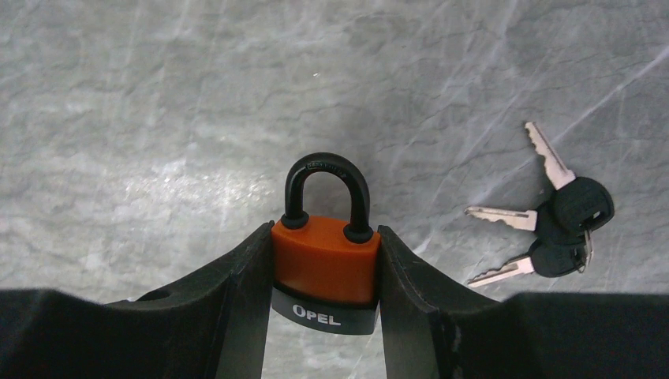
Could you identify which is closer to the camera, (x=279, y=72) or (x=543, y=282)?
(x=279, y=72)

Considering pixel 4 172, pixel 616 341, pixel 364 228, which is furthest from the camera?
pixel 4 172

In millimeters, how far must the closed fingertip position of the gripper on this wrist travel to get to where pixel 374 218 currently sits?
26

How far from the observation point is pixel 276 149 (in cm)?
15.3

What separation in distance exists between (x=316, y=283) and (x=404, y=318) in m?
0.052

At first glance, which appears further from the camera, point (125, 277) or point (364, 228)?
point (125, 277)

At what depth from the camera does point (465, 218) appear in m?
0.161

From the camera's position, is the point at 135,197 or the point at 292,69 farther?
the point at 135,197

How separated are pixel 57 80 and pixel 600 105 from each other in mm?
229

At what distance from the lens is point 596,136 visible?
14.2 cm

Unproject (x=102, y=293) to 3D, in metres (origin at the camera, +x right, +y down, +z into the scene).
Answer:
(-0.134, 0.059, 0.191)

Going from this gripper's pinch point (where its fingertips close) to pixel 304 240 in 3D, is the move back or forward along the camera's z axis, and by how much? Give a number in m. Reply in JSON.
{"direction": "back", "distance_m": 0.023}

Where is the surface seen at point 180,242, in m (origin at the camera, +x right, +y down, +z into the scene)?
(-0.082, 0.028, 0.175)

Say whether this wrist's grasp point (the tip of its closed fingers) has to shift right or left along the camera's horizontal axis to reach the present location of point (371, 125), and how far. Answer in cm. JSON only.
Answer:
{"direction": "right", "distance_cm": 1.9}

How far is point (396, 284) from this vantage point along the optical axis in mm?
90

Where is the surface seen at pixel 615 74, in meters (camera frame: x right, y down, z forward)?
(0.108, -0.044, 0.133)

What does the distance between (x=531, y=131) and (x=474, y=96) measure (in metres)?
0.029

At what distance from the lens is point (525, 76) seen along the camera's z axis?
13.5 cm

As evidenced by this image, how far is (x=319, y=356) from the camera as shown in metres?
0.200

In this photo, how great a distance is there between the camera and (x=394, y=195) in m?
0.158

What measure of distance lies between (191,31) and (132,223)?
10.0cm

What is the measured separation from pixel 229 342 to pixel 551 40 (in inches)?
5.90

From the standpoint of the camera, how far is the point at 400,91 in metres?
0.140

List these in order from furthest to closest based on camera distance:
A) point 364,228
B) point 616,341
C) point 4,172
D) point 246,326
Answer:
point 4,172 > point 364,228 > point 246,326 > point 616,341

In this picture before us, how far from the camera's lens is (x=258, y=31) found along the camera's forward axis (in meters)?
0.134

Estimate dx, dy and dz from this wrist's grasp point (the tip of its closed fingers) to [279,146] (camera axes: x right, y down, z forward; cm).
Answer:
(-2.1, -3.7, 0.3)

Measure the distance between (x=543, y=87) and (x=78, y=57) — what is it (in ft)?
0.630
